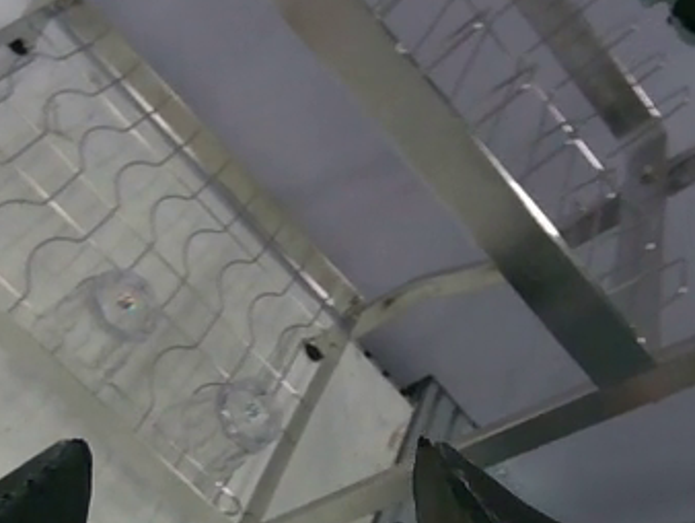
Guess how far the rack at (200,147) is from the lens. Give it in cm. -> 70.9 cm.
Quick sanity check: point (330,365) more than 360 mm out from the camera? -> Yes.
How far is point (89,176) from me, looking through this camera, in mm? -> 634 mm.
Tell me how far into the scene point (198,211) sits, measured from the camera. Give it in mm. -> 702 mm.
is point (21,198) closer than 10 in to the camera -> No.
